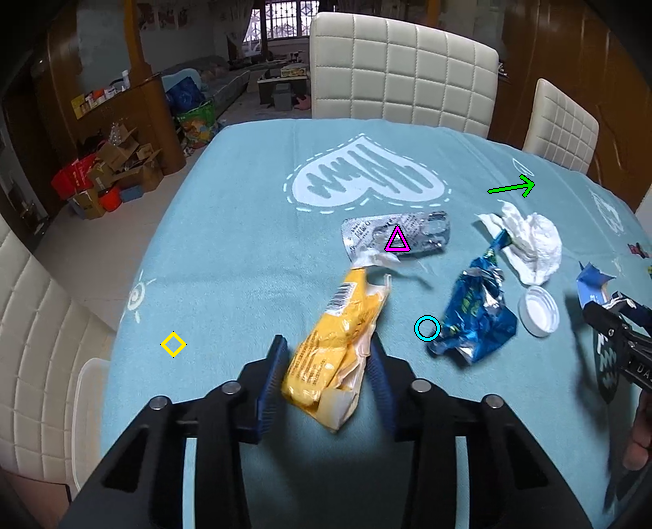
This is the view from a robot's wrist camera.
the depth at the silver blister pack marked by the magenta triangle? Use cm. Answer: 15.5 cm.
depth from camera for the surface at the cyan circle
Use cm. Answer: It's 14.3 cm away.
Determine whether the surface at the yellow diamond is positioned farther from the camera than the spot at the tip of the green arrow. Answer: no
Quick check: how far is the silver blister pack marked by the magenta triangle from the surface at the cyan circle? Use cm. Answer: Around 6.0 cm, point to point.
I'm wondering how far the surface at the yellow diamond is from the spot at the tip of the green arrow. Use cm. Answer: Roughly 46.5 cm in a straight line.
